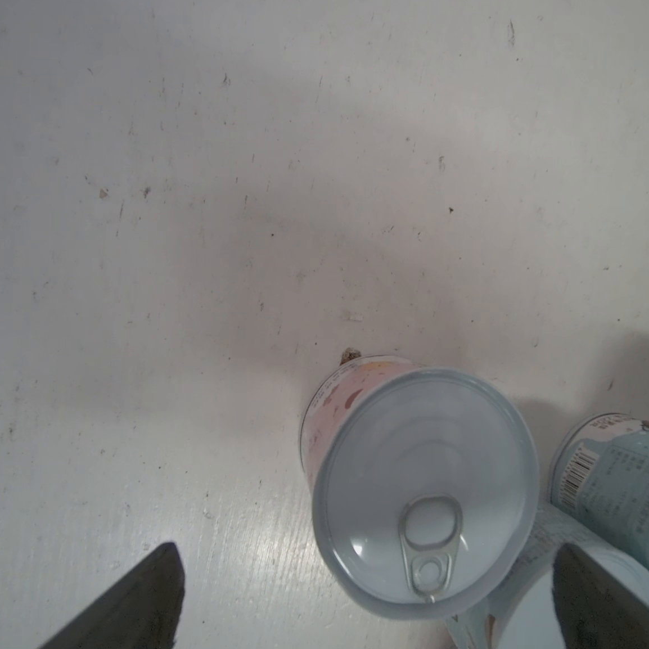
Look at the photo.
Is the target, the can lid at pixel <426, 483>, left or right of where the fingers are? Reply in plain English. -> Looks like right.
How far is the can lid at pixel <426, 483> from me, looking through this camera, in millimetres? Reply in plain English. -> It's 116 mm away.
